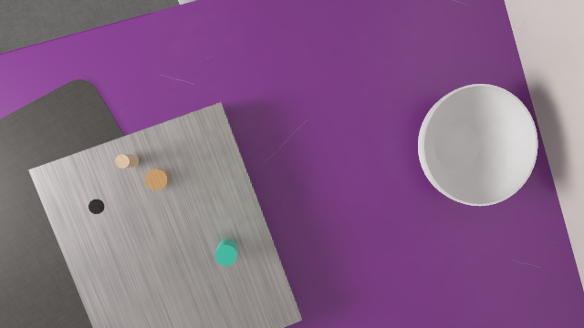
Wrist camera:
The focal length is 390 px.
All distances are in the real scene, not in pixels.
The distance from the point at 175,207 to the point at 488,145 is 308 mm.
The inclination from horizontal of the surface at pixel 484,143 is 32°.
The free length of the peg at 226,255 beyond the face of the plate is 23 mm.
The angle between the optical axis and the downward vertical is 6°.
